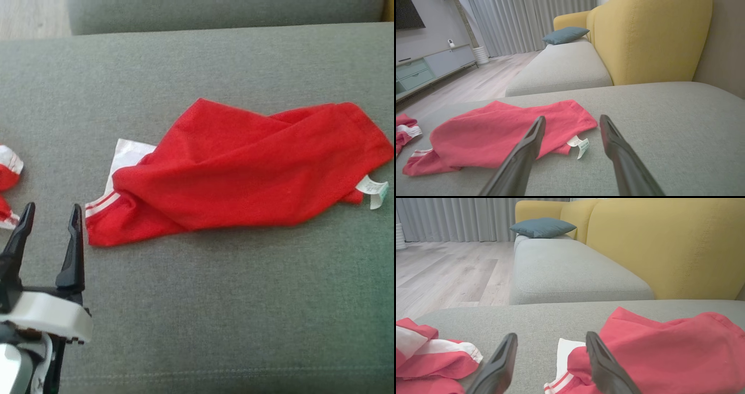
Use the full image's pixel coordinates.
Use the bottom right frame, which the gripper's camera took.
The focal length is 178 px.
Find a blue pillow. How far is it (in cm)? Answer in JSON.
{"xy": [542, 227], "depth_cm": 157.2}
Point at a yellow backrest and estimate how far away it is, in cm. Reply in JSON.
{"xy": [674, 245], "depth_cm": 63.9}
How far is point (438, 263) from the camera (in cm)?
206.5
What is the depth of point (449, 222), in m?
3.149
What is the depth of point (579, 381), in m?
0.232
